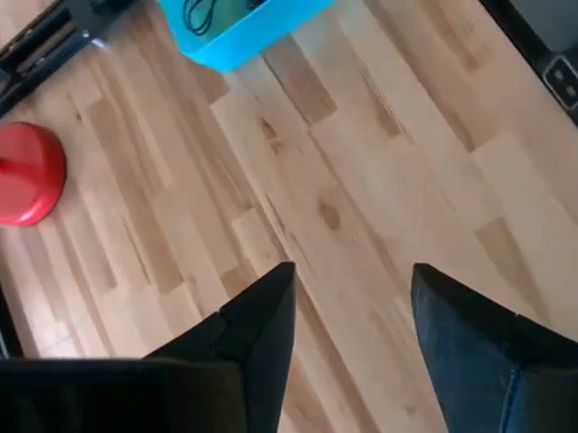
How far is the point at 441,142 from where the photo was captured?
15.73 inches

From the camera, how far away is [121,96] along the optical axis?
567 millimetres

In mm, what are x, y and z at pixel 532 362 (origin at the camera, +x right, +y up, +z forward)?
(36, -22, 54)

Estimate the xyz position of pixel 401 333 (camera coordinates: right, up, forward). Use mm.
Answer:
(117, -121, 393)

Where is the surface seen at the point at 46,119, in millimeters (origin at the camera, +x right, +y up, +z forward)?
(-360, 145, 613)

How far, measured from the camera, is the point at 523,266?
1.174 ft

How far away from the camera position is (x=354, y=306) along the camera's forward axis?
0.41m

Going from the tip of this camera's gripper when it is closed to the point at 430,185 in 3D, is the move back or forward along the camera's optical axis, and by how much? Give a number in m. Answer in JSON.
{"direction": "forward", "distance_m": 0.291}

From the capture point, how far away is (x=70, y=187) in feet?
1.90

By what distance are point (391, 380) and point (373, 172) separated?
0.722 ft

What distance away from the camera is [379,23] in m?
0.44

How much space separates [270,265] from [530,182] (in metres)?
0.29

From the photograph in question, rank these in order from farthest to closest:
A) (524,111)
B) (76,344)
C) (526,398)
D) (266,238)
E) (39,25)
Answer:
1. (39,25)
2. (76,344)
3. (266,238)
4. (524,111)
5. (526,398)

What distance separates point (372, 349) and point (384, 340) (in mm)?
16

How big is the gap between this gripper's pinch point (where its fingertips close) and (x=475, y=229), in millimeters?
318

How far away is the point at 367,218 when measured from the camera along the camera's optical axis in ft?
1.38

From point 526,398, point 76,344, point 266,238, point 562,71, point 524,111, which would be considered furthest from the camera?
point 76,344

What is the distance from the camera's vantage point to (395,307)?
1.307ft

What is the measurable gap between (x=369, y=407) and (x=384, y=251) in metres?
0.16

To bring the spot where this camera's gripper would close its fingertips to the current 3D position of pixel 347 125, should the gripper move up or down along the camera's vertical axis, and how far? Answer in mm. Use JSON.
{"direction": "up", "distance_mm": 123}

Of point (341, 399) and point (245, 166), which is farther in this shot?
point (245, 166)

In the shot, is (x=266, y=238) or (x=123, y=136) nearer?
(x=266, y=238)

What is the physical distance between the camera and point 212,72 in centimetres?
51.6

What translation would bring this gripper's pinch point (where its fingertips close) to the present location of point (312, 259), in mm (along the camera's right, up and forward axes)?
(7, -28, 329)

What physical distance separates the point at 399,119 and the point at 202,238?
27.2 centimetres

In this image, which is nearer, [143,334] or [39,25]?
[143,334]

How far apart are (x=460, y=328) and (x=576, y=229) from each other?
36.1 cm
